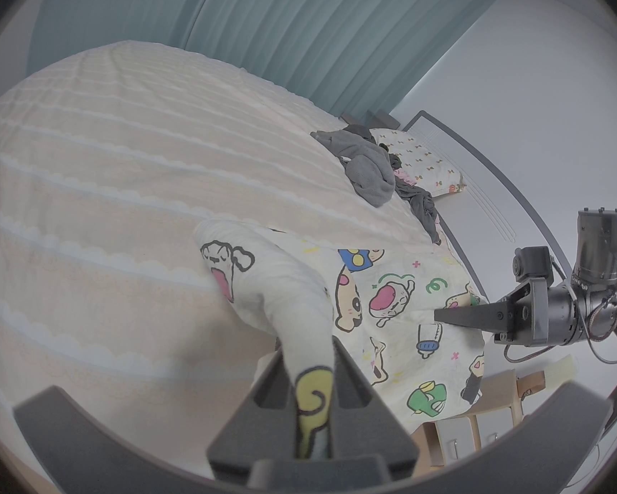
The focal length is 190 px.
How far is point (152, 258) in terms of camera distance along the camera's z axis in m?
0.137

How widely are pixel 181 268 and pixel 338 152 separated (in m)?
0.530

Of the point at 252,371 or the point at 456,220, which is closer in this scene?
the point at 252,371

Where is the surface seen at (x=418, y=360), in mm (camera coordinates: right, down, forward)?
(90, 95, 126)

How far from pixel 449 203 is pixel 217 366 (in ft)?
4.026

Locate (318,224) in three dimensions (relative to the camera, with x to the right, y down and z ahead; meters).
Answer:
(0.016, -0.036, 0.293)

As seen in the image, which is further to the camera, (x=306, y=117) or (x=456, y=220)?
(x=456, y=220)

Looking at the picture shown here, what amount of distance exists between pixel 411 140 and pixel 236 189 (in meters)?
1.329

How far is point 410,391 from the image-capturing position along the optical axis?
4.46 inches

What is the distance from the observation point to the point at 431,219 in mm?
630

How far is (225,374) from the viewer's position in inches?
4.74

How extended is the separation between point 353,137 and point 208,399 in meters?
0.677

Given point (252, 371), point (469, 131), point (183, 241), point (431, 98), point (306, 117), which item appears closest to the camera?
point (252, 371)

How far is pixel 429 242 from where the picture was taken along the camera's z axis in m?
0.575

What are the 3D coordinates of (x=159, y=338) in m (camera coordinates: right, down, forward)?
(-0.112, 0.069, 0.109)

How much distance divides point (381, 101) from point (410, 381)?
1.968 m

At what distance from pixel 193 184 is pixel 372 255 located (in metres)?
0.228

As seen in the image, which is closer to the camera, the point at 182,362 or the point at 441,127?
the point at 182,362

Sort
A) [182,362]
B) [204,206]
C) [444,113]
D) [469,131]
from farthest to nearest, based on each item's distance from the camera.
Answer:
[444,113], [469,131], [204,206], [182,362]

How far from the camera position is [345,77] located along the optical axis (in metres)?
1.100

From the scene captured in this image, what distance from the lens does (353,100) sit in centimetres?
132.4

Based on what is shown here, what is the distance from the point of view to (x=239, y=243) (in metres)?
0.089

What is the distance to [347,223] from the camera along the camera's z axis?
0.343 meters
